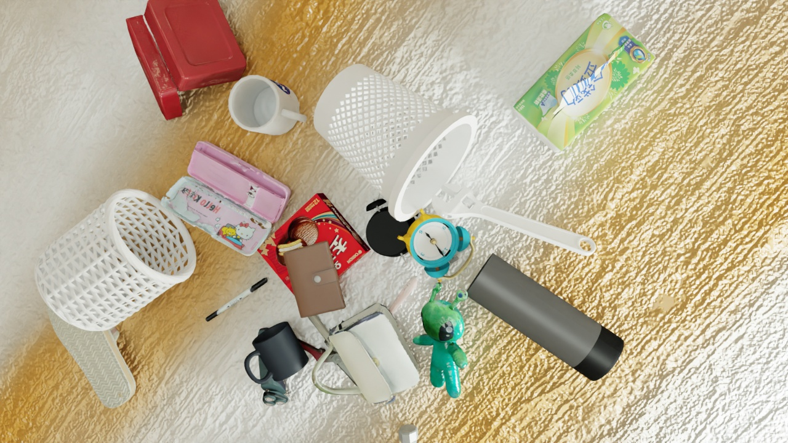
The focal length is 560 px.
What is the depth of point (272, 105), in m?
0.923
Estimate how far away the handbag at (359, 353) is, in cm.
95.9
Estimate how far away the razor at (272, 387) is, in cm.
103.6
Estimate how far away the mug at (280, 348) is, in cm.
98.4
